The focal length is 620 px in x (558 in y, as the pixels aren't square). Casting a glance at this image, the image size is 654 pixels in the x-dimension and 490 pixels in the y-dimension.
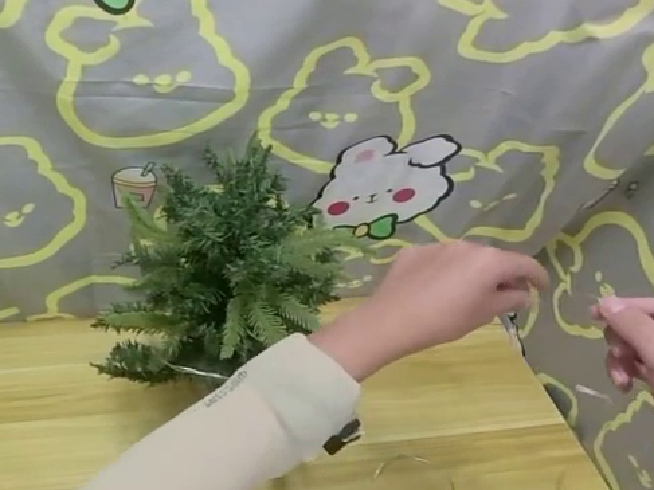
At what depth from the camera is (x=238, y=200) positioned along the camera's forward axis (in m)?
0.579

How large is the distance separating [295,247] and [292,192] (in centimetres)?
20.1

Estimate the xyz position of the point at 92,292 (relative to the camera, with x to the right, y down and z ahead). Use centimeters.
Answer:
(-33.3, 7.5, 84.5)

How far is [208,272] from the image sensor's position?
24.01 inches

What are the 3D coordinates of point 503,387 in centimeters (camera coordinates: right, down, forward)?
(23.2, 21.3, 88.2)

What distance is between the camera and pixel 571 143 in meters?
0.760

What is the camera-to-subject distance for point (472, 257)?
1.474 ft

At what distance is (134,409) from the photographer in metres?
0.730

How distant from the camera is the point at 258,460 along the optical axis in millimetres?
368

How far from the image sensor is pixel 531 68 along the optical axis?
28.93 inches

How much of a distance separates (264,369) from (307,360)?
2.8cm

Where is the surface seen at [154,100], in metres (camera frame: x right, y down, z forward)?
(-0.188, -0.174, 0.663)

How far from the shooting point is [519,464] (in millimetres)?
780

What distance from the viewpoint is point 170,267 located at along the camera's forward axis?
0.626m

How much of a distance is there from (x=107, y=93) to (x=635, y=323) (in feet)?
1.738

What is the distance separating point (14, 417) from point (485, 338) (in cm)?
65.6

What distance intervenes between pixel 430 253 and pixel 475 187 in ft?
1.305
